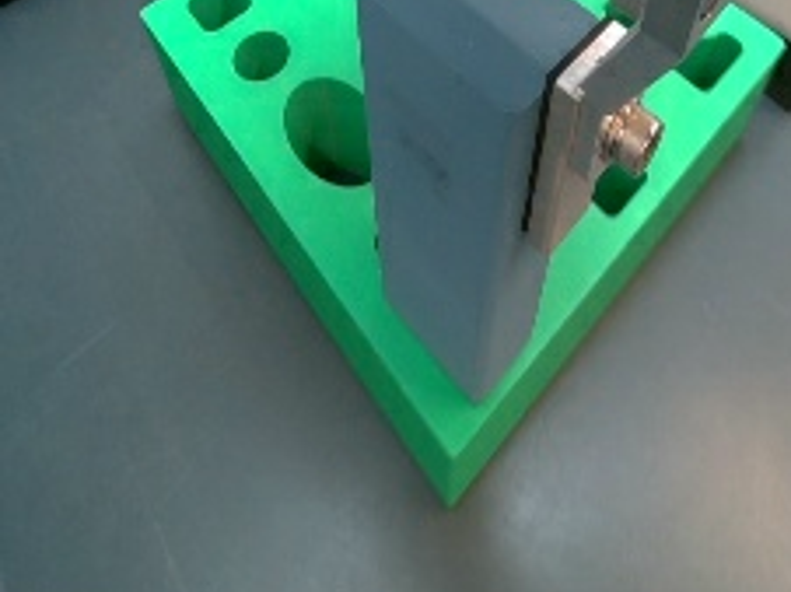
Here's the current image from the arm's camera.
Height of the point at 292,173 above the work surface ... 0.049 m.
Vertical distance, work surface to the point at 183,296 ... 0.000 m.
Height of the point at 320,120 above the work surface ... 0.029 m.
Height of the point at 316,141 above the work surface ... 0.019 m.
